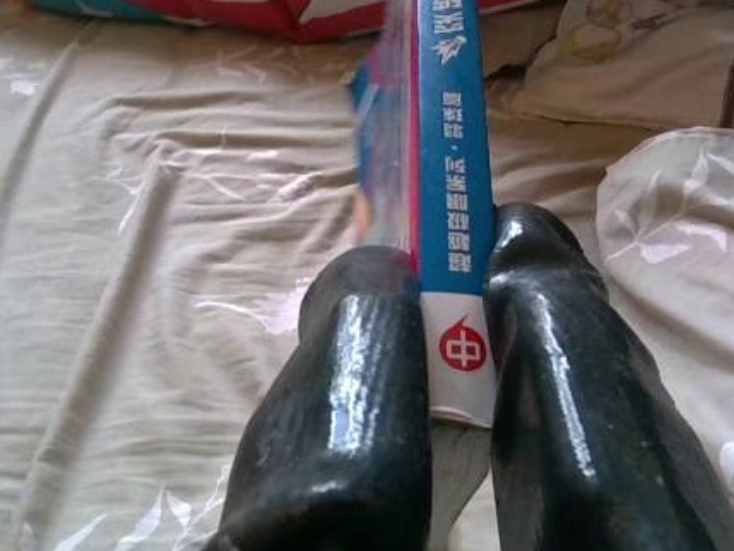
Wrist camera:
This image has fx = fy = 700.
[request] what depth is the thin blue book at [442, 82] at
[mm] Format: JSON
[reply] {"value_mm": 101}
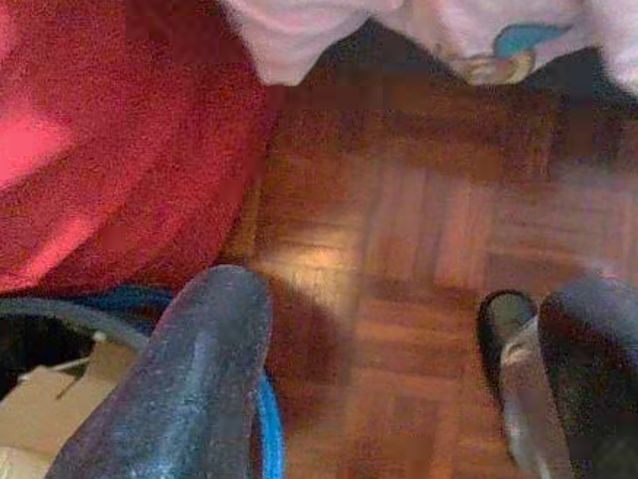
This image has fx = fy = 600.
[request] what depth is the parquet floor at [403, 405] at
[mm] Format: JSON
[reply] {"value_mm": 641}
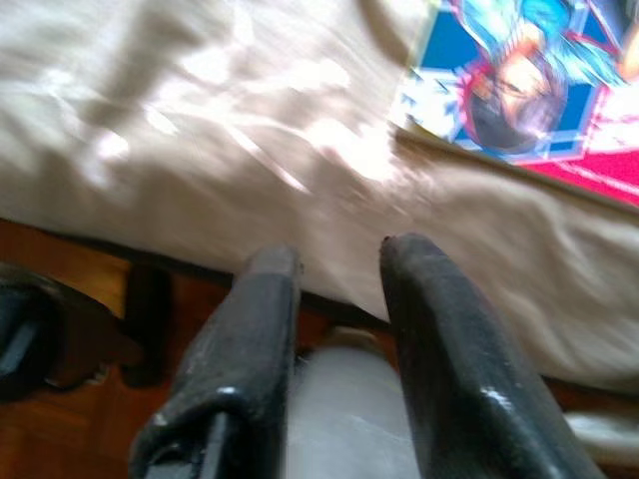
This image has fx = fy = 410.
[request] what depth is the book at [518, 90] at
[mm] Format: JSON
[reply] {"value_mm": 216}
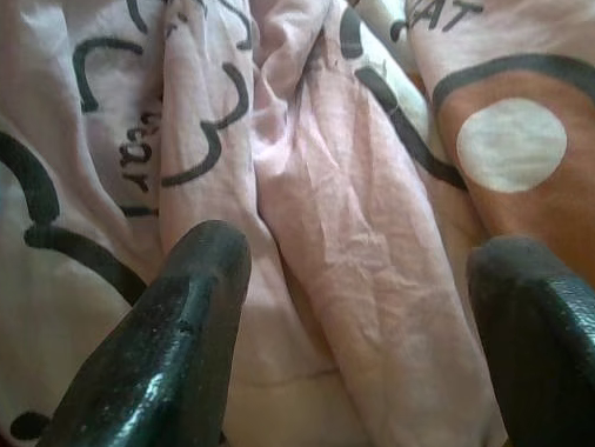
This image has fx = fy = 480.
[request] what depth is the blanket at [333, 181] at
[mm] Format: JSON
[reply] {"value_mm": 195}
